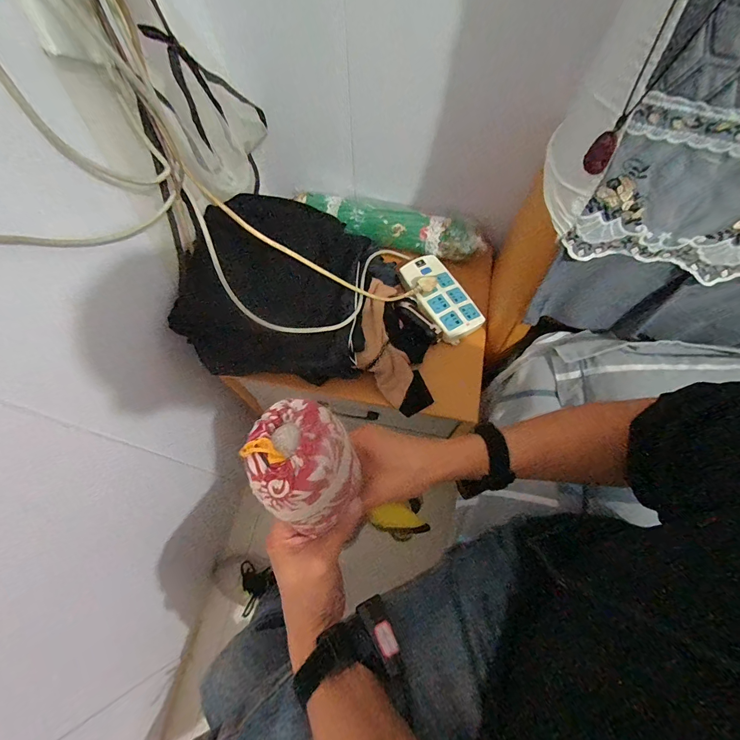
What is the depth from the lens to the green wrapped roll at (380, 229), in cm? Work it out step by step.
Edges: (295, 199), (485, 240)
Physical size across the line of sight ≈ 39.1 cm
Size in pixels = √((485 - 295)² + (240 - 199)²) = 194 px
Focal length ≈ 360 px
Distance = focal length · physical size / size in pixels = 360 · 39.1 / 194 = 72.6 cm
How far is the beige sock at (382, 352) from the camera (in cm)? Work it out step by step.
Edges: (370, 282), (414, 414)
Physical size across the line of sight ≈ 24.1 cm
Size in pixels = √((414 - 370)² + (414 - 282)²) = 139 px
Distance = focal length · physical size / size in pixels = 360 · 24.1 / 139 = 62.4 cm
